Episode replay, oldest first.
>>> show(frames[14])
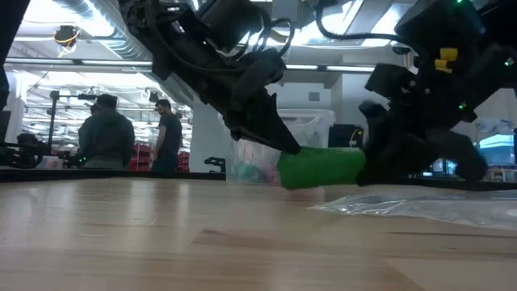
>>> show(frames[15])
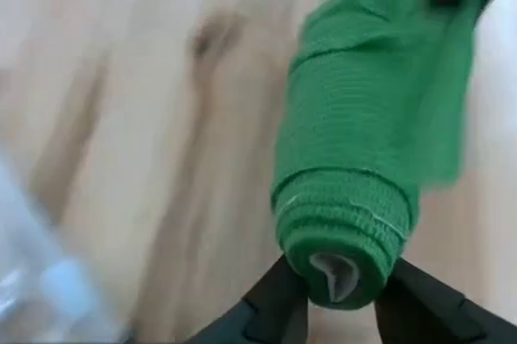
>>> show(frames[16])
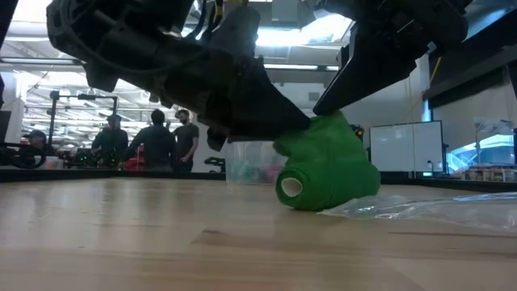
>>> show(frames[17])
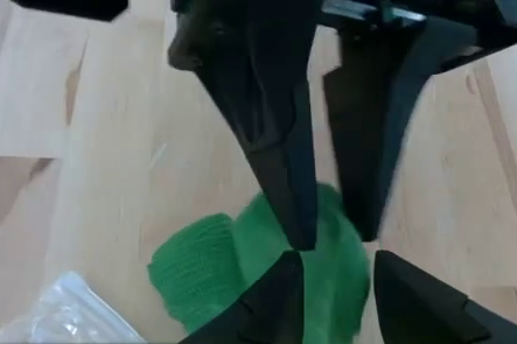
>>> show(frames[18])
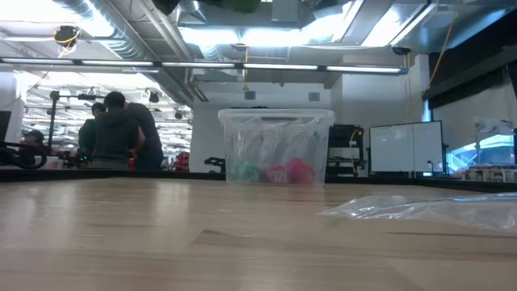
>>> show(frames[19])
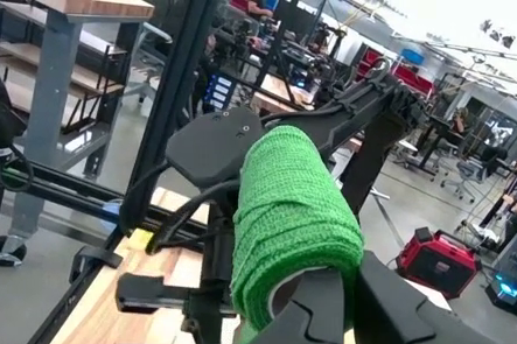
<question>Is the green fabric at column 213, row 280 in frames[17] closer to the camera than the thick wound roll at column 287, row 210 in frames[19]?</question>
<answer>No</answer>
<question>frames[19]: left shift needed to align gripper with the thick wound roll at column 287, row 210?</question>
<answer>Yes</answer>
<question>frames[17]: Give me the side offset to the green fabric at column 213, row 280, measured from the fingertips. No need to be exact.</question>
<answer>Left: 2 inches</answer>
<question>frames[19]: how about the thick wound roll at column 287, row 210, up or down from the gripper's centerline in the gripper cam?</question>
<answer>Up</answer>
